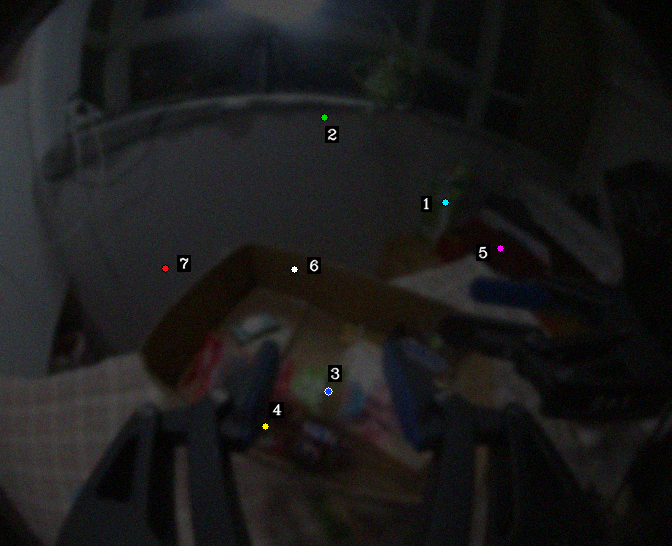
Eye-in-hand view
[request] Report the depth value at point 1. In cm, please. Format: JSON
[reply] {"estimate_cm": 76.0}
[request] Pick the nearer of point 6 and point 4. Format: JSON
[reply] {"estimate": "point 4"}
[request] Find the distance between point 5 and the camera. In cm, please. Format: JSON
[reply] {"estimate_cm": 65.8}
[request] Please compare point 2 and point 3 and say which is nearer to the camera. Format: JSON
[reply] {"estimate": "point 3"}
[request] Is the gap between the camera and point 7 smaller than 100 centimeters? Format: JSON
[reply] {"estimate": true}
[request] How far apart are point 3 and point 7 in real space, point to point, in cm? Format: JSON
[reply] {"estimate_cm": 57.3}
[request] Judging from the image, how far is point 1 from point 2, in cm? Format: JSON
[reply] {"estimate_cm": 48.1}
